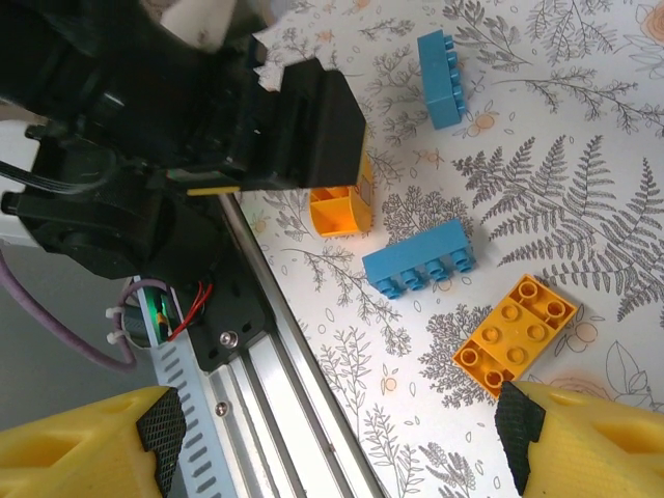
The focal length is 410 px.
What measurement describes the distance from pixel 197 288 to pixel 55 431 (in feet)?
0.888

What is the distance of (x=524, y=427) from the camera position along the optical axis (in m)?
0.082

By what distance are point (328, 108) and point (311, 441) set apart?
0.206m

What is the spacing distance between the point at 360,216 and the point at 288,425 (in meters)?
0.150

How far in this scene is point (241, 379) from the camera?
30.3 centimetres

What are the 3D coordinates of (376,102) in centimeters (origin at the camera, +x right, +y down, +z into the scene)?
(3.4, -12.3, 33.8)

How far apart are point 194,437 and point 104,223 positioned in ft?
0.578

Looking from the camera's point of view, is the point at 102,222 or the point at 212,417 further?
the point at 212,417

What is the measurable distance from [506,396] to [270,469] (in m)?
0.228

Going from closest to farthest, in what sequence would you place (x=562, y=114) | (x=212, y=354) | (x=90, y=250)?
(x=90, y=250)
(x=562, y=114)
(x=212, y=354)

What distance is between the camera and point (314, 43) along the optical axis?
1.307 ft

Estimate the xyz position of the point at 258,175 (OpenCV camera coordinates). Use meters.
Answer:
(-0.032, -0.031, 0.172)

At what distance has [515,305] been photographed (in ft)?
0.709

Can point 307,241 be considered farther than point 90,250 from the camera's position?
Yes

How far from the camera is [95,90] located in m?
0.142

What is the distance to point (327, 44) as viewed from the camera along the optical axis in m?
0.390

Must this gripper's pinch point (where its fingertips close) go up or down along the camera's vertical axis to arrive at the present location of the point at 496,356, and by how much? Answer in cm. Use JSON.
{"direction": "down", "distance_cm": 2.2}

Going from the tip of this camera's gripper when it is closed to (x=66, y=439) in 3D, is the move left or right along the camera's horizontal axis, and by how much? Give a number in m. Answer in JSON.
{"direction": "left", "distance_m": 0.048}

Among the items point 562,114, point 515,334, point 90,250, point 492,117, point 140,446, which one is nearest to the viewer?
point 140,446

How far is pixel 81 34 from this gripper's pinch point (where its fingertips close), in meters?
0.132

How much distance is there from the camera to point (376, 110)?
33.5 cm

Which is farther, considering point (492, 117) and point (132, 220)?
point (492, 117)

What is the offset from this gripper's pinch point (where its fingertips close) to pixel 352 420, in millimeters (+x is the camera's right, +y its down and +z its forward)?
(10, 73, 163)

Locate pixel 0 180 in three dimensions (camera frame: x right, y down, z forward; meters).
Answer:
(-0.177, -0.036, 0.212)

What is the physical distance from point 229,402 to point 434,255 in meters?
0.187

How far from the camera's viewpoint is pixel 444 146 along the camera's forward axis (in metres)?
0.295

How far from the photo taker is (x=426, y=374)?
24.6 cm
